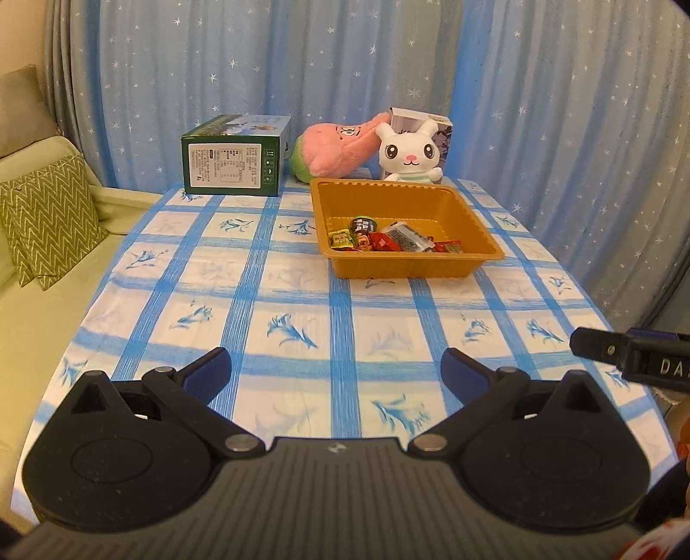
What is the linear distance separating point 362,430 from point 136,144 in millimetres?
1286

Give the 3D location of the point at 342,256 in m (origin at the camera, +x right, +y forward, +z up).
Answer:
(0.006, 0.388, 0.019)

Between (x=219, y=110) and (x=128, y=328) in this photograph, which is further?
(x=219, y=110)

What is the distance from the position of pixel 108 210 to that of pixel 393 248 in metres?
1.152

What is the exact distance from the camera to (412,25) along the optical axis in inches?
24.13

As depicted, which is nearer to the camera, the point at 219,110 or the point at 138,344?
the point at 138,344

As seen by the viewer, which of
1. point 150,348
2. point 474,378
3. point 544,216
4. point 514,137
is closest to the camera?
point 474,378

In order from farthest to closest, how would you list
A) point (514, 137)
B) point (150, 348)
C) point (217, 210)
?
point (514, 137), point (217, 210), point (150, 348)

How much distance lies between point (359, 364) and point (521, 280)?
0.341m

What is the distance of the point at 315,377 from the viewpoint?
0.317 meters

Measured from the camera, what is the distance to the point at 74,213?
2.821 feet

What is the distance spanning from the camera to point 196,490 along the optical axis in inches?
1.70

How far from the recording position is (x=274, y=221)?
0.549 meters

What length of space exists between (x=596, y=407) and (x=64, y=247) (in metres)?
1.284

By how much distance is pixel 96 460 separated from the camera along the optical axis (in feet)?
0.141

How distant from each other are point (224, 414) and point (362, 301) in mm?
226

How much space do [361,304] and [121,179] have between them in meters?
1.263

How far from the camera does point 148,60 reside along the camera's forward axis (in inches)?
32.02

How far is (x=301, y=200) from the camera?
0.634 m

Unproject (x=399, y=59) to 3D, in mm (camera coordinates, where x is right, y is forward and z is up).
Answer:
(161, 682, 545)

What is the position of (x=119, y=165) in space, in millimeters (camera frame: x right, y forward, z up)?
(-916, 1078, 452)

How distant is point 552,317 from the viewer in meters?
0.420
